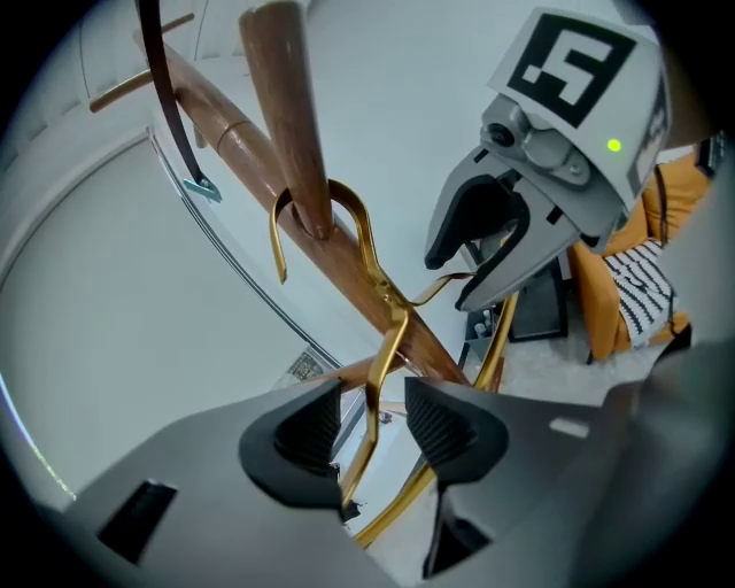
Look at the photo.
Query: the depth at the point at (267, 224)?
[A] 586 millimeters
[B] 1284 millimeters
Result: A
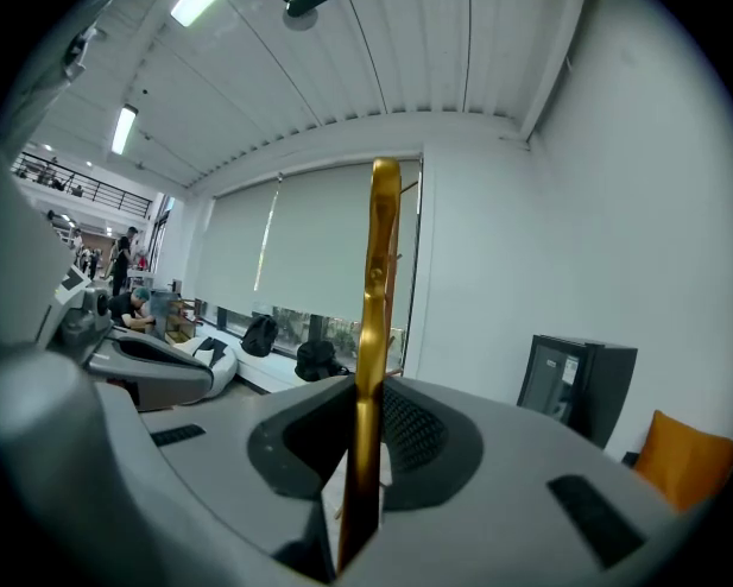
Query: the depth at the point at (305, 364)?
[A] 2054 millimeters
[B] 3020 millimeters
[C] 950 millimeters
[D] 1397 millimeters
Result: D
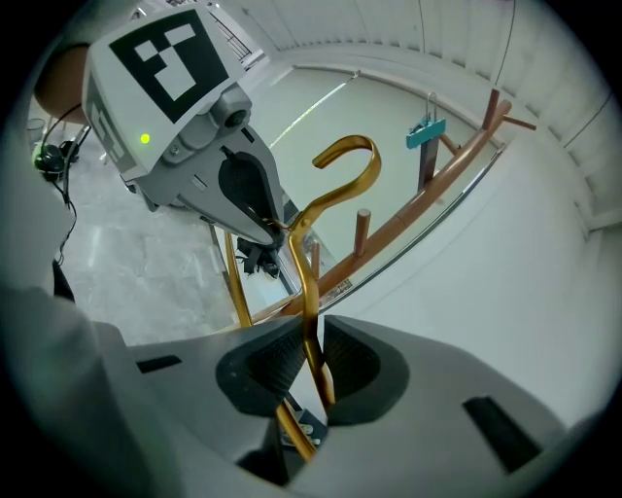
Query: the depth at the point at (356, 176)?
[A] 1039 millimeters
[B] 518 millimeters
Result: A
